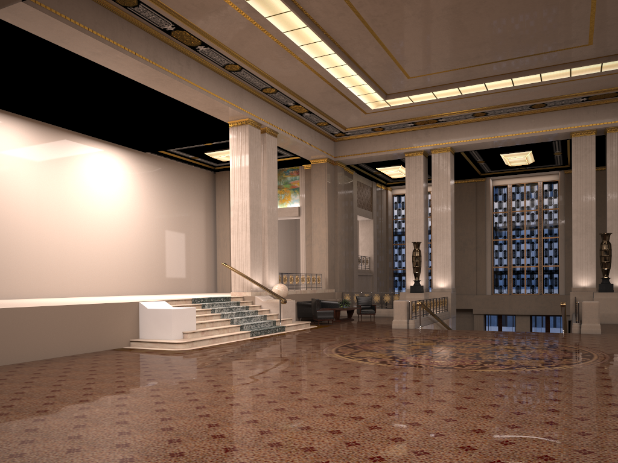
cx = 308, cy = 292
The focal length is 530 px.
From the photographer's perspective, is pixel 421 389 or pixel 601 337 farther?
pixel 601 337

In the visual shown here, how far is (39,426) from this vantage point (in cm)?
501

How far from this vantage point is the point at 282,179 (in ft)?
75.6

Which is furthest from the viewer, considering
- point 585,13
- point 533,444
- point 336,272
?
point 336,272

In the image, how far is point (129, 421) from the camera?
517 centimetres

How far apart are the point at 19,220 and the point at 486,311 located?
19845mm

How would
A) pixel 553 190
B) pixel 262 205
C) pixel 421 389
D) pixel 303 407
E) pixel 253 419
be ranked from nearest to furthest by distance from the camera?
pixel 253 419 → pixel 303 407 → pixel 421 389 → pixel 262 205 → pixel 553 190

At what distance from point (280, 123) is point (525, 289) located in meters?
14.9

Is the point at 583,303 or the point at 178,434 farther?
the point at 583,303

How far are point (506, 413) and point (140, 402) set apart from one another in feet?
12.9

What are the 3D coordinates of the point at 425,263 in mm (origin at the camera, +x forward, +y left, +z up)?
(20486, -4476, 1131)

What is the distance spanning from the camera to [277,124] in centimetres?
1748

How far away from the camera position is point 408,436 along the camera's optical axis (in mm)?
4560

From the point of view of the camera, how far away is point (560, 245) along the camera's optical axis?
24.3 metres

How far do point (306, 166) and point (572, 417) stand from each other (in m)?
18.7

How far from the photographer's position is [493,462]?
12.7 feet

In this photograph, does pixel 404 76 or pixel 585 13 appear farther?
pixel 404 76

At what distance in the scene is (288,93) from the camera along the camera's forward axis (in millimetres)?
16481

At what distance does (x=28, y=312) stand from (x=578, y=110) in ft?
57.3

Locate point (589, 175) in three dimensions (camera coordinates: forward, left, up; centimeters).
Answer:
(1780, -938, 393)

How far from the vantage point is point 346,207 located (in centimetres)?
2295

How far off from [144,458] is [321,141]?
59.4 feet

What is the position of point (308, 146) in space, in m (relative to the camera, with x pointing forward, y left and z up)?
(19.57, 0.01, 5.39)
